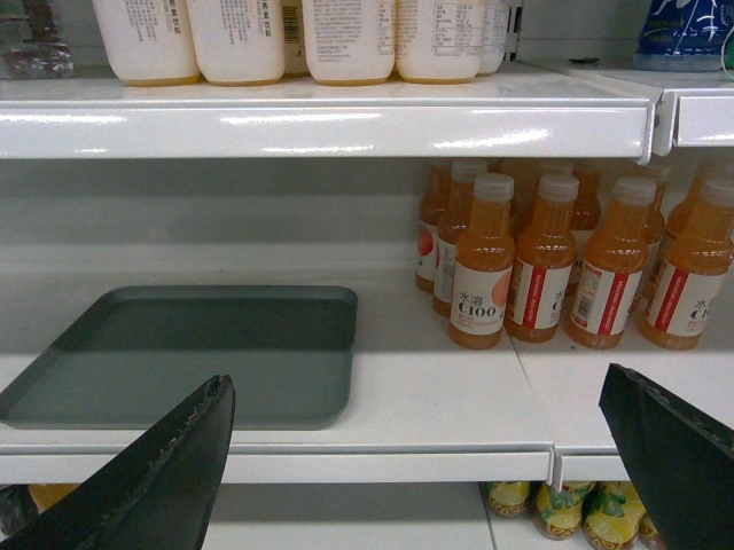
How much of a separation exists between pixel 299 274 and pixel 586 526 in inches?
21.16

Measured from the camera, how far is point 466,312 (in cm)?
52.2

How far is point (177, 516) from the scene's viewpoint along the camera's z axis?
0.077 m

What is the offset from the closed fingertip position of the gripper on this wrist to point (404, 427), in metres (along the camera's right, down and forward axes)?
(0.019, 0.111, 0.330)

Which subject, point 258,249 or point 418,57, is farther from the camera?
point 258,249

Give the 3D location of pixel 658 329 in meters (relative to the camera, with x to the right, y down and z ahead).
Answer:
(0.337, 0.052, 0.540)

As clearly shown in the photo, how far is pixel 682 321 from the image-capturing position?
0.521 m

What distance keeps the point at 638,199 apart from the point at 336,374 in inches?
14.21

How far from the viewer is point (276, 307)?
60.8cm

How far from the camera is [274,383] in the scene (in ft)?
1.564

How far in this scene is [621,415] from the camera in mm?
94

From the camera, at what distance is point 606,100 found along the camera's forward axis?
0.895 feet

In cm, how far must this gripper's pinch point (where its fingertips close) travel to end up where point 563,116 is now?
24.0

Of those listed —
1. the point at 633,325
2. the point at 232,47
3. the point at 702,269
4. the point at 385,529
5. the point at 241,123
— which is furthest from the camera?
the point at 385,529

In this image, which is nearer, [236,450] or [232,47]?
[232,47]

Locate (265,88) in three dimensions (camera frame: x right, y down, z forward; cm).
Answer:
(-7.6, -13.7, 31.7)

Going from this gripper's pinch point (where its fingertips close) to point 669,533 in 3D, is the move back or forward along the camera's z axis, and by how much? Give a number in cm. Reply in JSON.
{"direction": "back", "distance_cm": 1.8}

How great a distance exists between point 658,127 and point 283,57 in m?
0.260

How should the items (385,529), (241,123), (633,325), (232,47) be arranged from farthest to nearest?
1. (385,529)
2. (633,325)
3. (232,47)
4. (241,123)

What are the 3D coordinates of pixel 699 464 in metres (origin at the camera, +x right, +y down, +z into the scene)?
(0.053, 0.030, 0.075)

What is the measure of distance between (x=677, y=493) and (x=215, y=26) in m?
0.356

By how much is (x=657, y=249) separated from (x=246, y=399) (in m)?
0.487

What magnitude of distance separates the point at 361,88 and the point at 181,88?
12.7 cm

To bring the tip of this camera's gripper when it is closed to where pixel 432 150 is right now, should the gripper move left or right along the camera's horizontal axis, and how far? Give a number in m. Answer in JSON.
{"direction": "right", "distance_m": 0.027}

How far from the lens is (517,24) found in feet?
1.801

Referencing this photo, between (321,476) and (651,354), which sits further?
(651,354)

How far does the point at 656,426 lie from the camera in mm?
84
